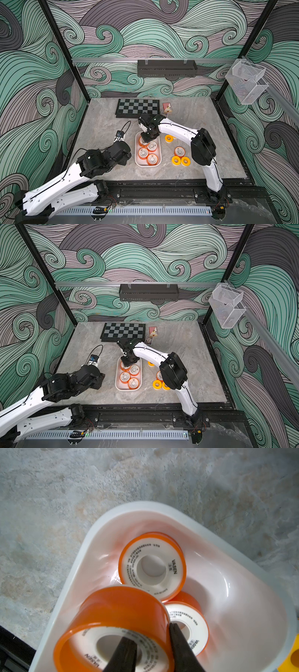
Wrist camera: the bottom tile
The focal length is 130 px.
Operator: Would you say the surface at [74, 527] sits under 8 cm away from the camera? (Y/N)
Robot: N.
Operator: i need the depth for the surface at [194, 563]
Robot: Measured from the camera, the surface at [194, 563] is 14.4 cm away.
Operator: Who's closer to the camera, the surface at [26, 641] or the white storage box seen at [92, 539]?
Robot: Comparing the surface at [26, 641] and the white storage box seen at [92, 539], the smaller distance from the camera belongs to the white storage box seen at [92, 539].
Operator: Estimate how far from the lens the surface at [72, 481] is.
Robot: Seen from the camera, the surface at [72, 481] lies at a depth of 13.9 cm.
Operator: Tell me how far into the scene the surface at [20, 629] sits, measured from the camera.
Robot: The surface at [20, 629] appears at a camera distance of 20.4 cm.
